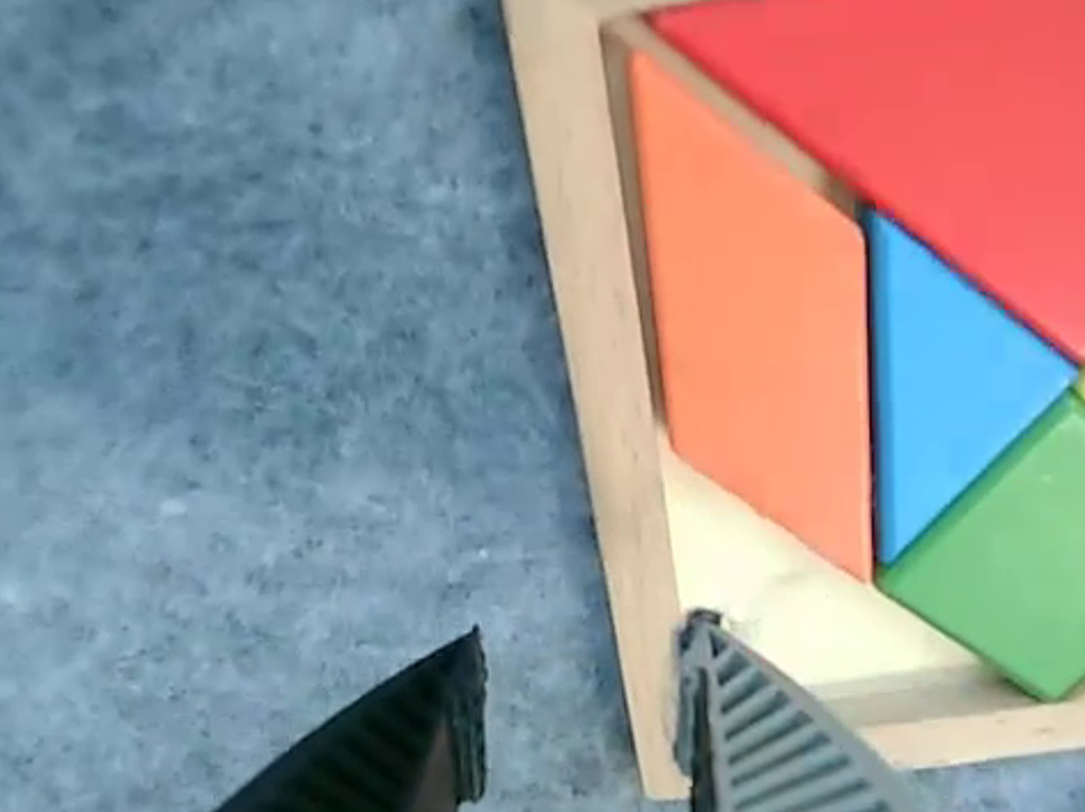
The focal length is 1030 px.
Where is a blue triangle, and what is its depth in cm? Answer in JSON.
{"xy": [966, 375], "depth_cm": 12.9}
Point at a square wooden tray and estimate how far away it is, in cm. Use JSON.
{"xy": [680, 544], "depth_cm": 14.8}
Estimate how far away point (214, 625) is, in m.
0.16
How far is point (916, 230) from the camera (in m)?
0.12
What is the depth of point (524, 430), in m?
0.14
